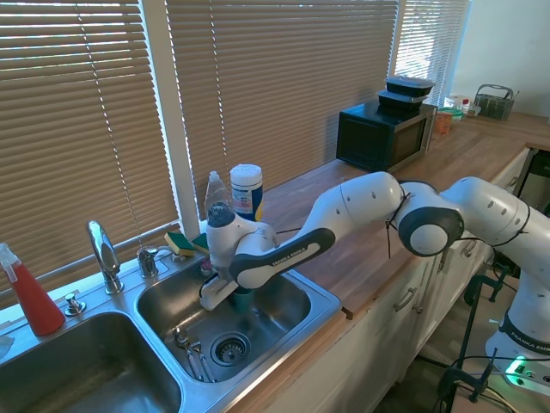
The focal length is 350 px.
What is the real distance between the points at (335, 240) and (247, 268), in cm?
20.3
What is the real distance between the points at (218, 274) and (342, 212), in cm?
38.1
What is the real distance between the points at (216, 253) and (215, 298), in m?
0.144
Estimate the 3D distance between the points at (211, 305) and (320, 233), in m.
0.389
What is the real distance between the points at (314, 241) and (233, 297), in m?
0.399
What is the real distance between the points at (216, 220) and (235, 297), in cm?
30.1
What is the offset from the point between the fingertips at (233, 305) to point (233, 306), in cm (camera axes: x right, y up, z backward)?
0.2, 0.3, 1.8
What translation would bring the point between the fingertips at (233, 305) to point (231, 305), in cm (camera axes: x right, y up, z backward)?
-0.2, 0.9, 2.4
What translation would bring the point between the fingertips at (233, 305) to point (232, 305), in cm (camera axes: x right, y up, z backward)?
0.1, 1.0, 2.6
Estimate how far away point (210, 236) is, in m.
0.842
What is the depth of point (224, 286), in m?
0.946
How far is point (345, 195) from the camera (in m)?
0.734
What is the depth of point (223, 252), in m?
0.860
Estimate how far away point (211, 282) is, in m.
0.912
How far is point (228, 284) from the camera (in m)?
0.955
